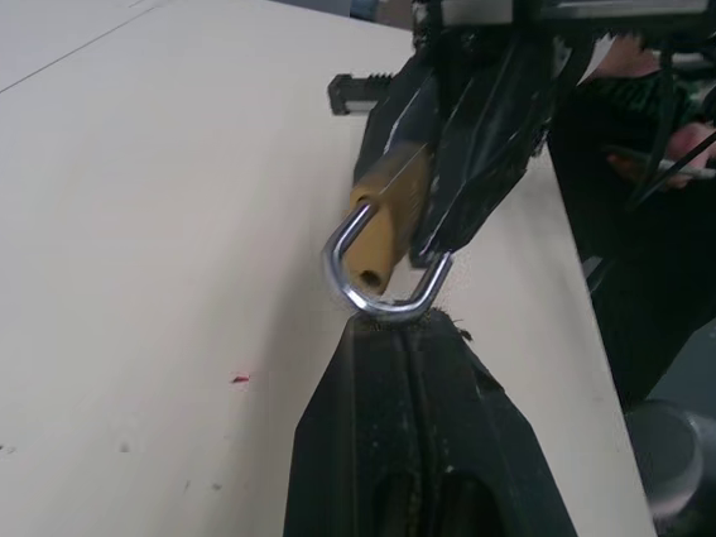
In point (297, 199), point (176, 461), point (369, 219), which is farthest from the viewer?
point (297, 199)

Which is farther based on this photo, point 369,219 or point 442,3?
point 442,3

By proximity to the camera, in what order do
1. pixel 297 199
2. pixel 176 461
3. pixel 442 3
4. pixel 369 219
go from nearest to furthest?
pixel 369 219, pixel 442 3, pixel 176 461, pixel 297 199

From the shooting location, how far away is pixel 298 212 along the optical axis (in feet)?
0.937

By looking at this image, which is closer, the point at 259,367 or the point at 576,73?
the point at 576,73

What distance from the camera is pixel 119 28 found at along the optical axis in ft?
1.423

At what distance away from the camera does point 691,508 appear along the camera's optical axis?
330mm

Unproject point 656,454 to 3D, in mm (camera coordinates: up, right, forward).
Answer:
(-133, 213, 354)

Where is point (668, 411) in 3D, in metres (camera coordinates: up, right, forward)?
(-0.106, 0.230, 0.368)

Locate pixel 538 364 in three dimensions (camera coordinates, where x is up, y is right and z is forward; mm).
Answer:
(-47, 88, 243)

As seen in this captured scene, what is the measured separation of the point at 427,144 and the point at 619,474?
0.575 feet

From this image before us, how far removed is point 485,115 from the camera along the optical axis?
111 millimetres

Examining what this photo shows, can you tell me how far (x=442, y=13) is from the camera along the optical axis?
13.1 centimetres

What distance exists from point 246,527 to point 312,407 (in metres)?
0.118

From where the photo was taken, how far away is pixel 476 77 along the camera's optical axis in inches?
4.81

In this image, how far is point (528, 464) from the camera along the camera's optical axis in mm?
61

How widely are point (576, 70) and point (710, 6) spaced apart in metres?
0.034

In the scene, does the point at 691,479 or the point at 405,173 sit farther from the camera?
the point at 691,479

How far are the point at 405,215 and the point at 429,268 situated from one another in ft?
0.044

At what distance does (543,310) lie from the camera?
0.891 ft

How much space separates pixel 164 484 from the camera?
0.167 m

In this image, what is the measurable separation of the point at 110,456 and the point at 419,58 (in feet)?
0.534

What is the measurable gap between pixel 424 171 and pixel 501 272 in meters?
0.194
